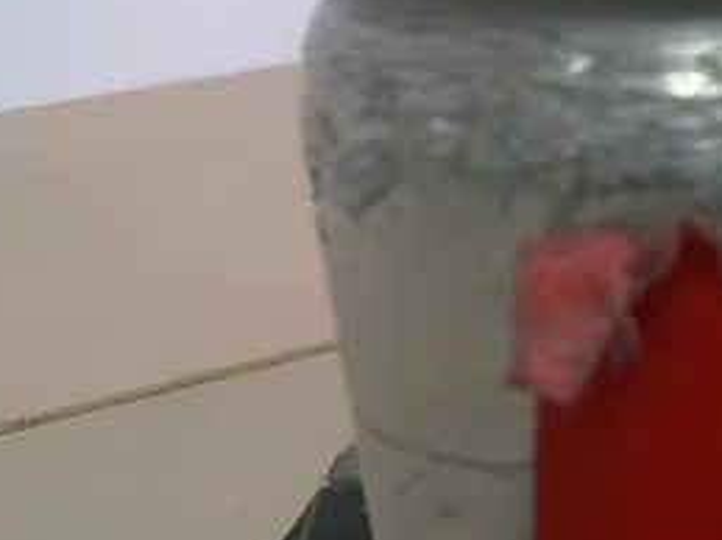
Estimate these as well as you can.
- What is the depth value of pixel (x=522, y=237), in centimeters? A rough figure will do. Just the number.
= 6
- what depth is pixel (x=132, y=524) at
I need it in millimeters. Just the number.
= 190
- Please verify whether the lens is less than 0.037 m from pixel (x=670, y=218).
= no
